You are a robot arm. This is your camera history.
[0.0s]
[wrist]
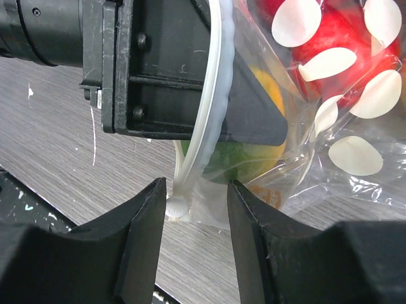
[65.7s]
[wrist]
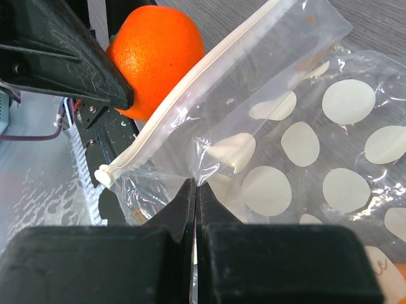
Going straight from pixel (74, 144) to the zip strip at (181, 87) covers 35 cm.
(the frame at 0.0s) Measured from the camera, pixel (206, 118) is 10 cm away.
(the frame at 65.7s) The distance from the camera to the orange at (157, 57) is 14 cm.
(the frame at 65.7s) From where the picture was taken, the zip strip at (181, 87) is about 13 cm away.
